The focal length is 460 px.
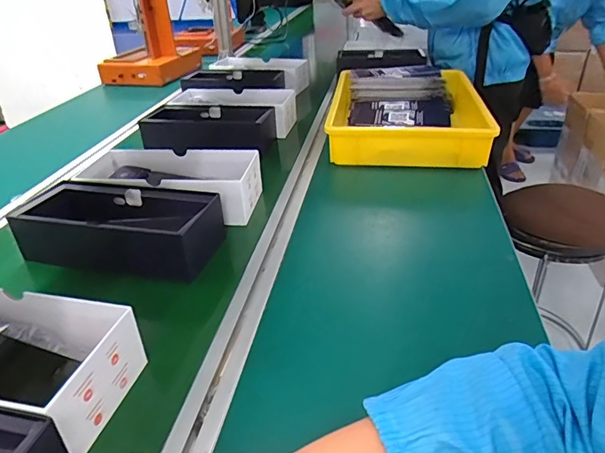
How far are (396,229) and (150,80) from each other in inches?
41.02

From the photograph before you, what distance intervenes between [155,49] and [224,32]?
0.953 ft

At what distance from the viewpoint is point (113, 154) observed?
78.6cm

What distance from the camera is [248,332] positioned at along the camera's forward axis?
19.92 inches

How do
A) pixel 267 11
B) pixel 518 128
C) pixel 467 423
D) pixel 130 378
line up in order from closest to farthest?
1. pixel 467 423
2. pixel 130 378
3. pixel 267 11
4. pixel 518 128

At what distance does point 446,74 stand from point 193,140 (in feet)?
1.942

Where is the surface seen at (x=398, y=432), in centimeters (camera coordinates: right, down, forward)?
(6.5, 13.9, 31.3)

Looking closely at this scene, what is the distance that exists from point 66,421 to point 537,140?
8.539 feet

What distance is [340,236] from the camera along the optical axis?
2.147 feet

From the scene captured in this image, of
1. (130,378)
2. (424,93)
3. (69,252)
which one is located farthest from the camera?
(424,93)

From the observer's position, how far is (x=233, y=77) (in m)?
1.257

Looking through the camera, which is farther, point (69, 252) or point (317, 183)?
point (317, 183)

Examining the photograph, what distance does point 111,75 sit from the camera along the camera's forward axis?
1.418 meters

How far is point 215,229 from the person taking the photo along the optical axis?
63.5 centimetres

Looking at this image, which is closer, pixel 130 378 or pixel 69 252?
pixel 130 378

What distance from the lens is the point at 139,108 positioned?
4.802ft

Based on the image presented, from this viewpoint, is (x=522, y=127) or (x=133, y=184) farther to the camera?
(x=522, y=127)

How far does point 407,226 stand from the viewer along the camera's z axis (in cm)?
67.4

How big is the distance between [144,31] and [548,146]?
208.4 centimetres

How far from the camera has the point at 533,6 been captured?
42.57 inches

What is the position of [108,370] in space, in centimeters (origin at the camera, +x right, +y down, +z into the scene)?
(-17.0, 12.6, 40.6)

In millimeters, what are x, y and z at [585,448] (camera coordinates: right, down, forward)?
(184, 144, 301)

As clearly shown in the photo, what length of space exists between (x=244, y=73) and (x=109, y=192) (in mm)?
714
